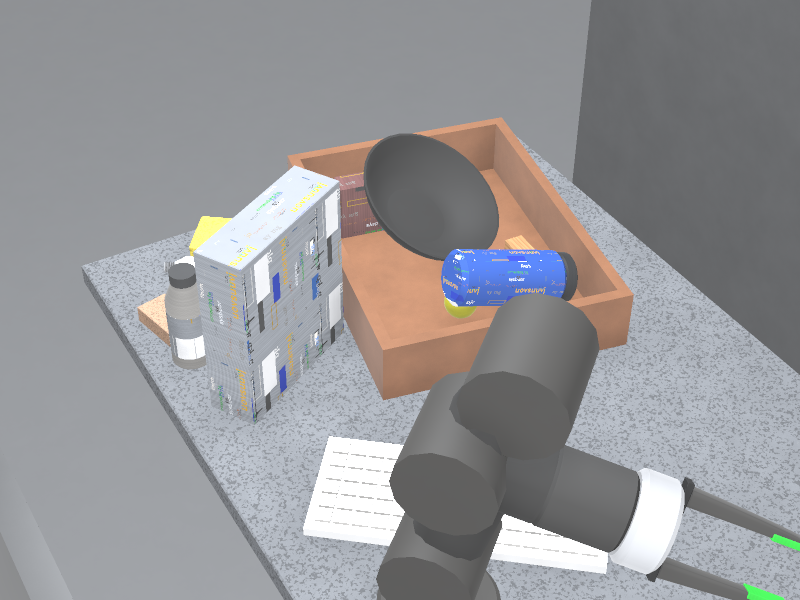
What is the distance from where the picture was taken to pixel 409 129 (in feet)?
10.64

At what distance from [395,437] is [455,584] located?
32.4cm

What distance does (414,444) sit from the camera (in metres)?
1.01

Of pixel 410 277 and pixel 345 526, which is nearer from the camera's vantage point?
pixel 345 526

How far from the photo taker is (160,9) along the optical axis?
371.7 cm

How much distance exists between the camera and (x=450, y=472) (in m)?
1.00

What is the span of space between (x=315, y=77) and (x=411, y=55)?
0.901 ft

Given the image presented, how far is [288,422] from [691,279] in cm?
70.0

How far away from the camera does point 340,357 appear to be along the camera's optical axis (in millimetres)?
1539

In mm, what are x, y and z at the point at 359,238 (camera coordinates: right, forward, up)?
(-52, 1710, 79)

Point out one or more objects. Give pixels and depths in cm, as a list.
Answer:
- bowl (429, 196): 168.6 cm
- jar (506, 275): 151.9 cm

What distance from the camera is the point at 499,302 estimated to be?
60.41 inches

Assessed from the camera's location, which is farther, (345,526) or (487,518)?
(345,526)

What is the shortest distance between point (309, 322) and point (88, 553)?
3.076 ft

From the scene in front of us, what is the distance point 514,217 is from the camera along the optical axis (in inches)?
68.79

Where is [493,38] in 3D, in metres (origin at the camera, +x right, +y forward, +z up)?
(0.253, 3.597, 0.707)

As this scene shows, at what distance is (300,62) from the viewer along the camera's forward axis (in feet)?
11.46

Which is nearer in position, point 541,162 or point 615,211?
point 541,162
